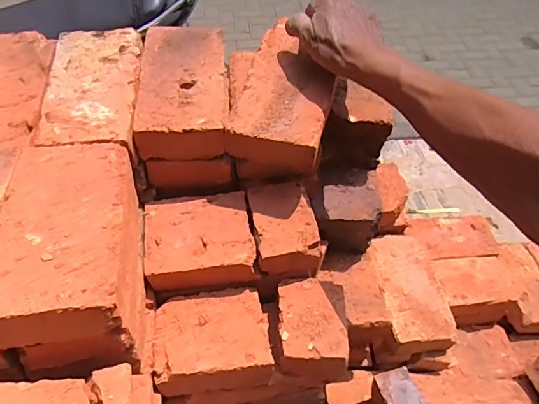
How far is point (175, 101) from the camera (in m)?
0.509
